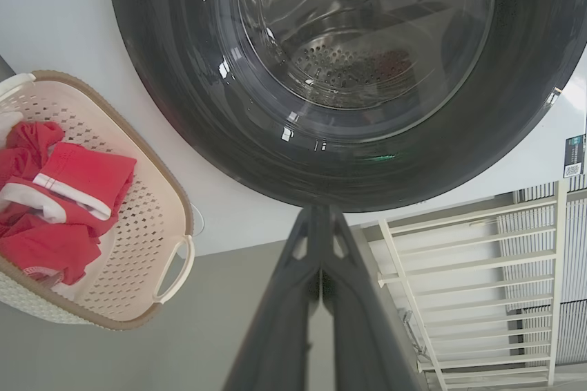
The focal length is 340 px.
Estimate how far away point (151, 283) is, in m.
0.464
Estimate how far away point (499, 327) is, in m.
2.153
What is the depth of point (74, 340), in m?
0.458
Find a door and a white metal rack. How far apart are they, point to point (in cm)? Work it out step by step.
Door: pixel (167, 90), depth ≈ 40.3 cm
White metal rack: pixel (472, 276), depth ≈ 191.4 cm
Difference in the image plane ≈ 123.2 cm
Depth difference = 191.4 − 40.3 = 151.1 cm
Total distance = √(difference in the image plane² + depth difference²) = √(123.2² + 151.1²) = 195.0 cm
